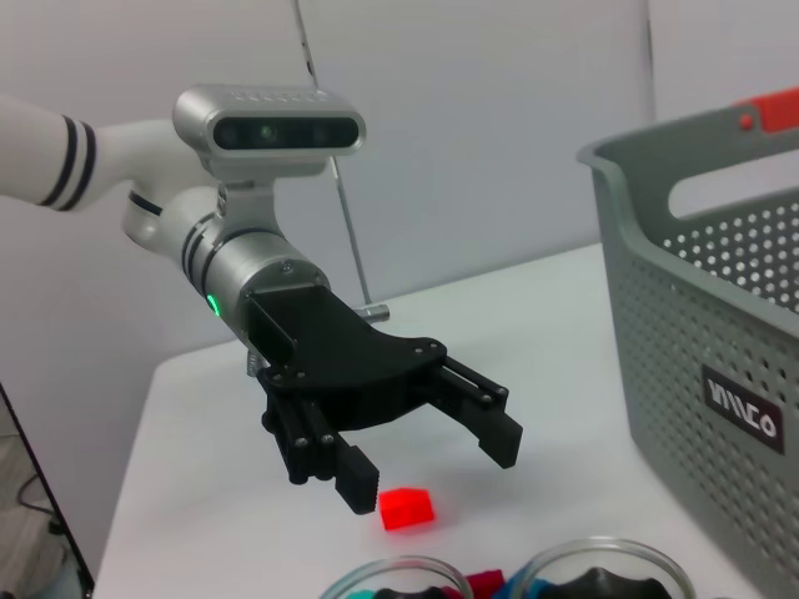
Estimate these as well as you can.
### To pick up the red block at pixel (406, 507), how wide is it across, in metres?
It's about 0.023 m across.

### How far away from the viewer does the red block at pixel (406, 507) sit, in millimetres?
Maybe 467 mm.

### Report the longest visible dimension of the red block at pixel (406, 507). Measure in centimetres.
I'd put the red block at pixel (406, 507) at 3.3 cm.

